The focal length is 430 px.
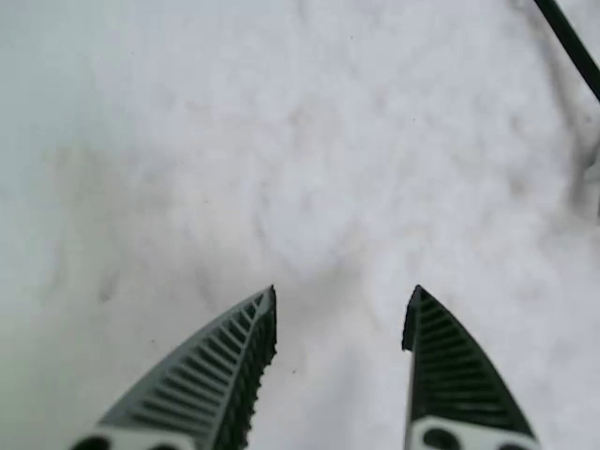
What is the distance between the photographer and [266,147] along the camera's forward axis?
5.71 inches

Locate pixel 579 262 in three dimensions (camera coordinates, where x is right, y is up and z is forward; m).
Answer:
(0.086, -0.013, 0.127)

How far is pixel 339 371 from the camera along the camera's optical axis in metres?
0.135

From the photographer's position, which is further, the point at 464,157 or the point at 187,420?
the point at 464,157

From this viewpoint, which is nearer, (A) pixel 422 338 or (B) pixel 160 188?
(A) pixel 422 338

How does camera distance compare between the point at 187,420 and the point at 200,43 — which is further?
the point at 200,43

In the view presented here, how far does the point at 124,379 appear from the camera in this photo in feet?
0.482

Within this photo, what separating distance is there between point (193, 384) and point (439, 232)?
8.6 cm

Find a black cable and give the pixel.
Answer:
(567,42)

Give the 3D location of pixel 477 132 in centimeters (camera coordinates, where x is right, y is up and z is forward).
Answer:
(5.9, 2.7, 13.4)

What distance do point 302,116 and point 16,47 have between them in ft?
0.380

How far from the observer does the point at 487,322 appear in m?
0.129

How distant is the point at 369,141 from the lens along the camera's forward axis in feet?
0.457

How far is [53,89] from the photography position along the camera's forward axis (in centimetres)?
16.0

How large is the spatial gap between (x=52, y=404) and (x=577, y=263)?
17.9 centimetres

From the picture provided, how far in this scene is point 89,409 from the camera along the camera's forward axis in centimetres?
14.8

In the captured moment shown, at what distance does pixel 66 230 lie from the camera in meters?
0.156

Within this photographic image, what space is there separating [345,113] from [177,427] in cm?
10.4
